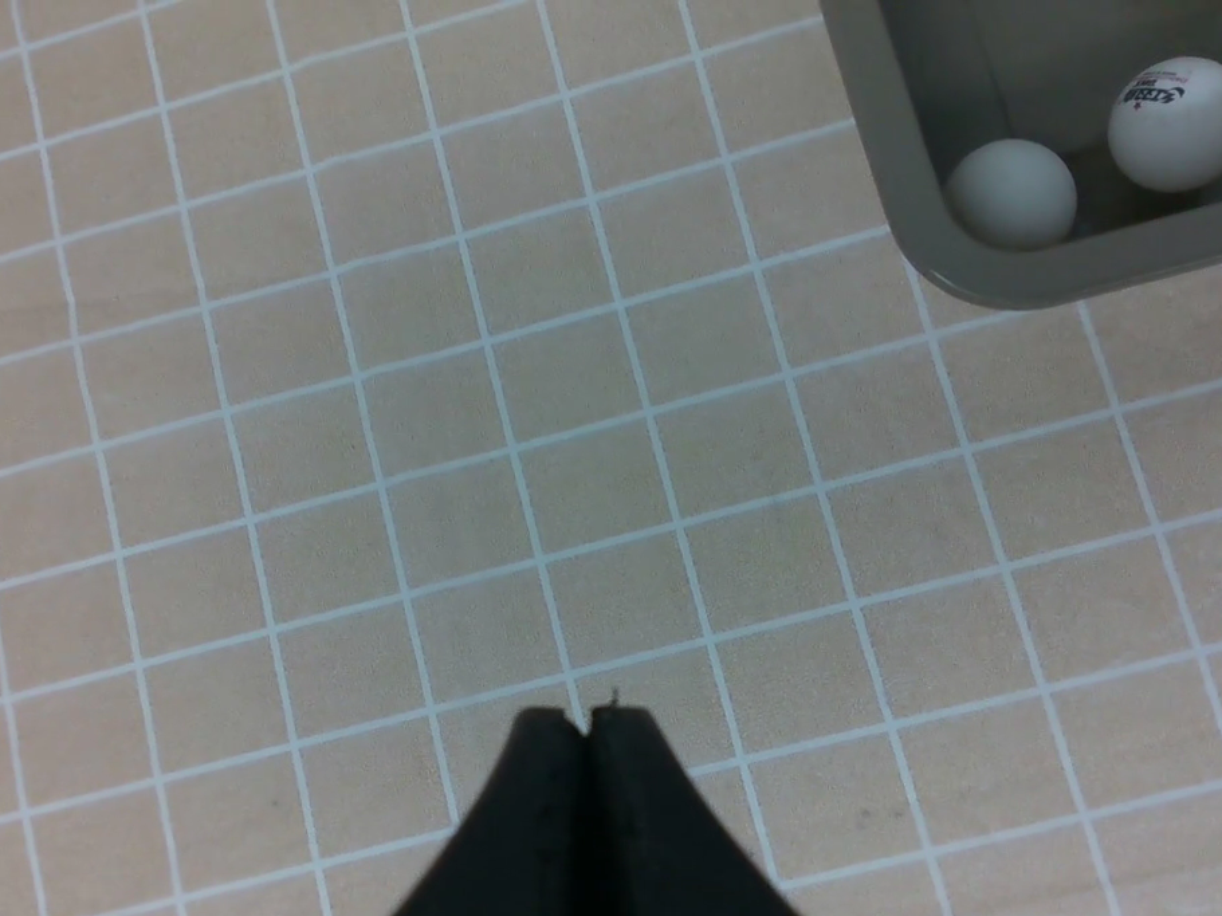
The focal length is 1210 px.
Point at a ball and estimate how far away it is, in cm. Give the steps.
Pixel: (1181, 109)
Edges: (1180, 58), (1180, 191)
Apparent span = 191 - 58 = 133 px
Actual span: about 3.9 cm
Depth = focal length * actual span / apparent span = 1210 * 3.9 / 133 = 35.5 cm
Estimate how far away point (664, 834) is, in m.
0.090
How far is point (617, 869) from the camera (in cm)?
8.7
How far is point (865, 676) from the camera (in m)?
0.386
